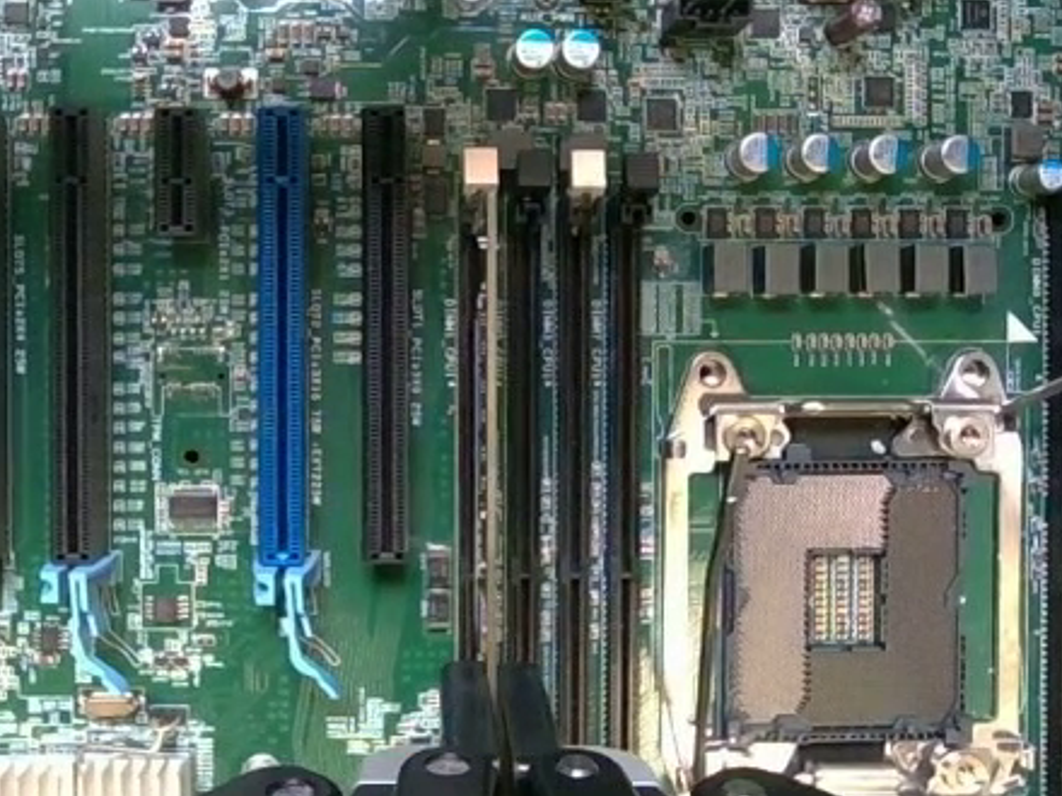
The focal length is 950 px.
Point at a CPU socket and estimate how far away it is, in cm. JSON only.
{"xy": [843, 580], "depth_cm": 19.7}
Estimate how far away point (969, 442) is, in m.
0.20
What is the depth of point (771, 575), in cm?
19.7
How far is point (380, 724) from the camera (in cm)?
19.6
